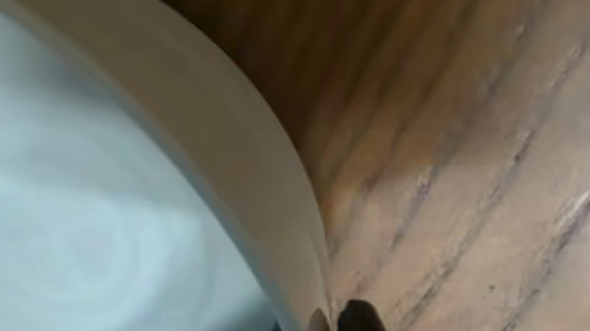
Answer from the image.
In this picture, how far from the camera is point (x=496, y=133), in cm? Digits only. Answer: 10.7
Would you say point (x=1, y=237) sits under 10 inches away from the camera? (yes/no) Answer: yes
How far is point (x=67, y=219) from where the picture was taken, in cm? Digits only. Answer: 12.8
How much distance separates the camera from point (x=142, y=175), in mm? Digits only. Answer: 121
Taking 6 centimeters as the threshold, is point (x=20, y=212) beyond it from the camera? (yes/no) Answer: yes
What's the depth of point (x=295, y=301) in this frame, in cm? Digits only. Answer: 8.1
